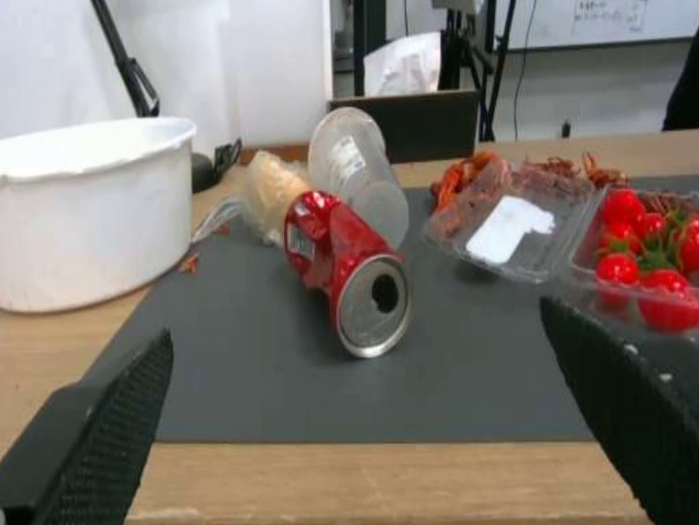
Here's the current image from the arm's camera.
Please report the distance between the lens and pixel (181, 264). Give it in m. 0.419 m from the camera.
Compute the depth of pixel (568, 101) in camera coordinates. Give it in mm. About 2804 mm from the camera.
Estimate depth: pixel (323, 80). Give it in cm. Roughly 74.8 cm from the viewpoint.
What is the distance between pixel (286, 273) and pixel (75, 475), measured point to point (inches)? That's roughly 12.6 in.
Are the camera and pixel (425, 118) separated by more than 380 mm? Yes
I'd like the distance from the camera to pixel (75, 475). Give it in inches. 2.8 in.
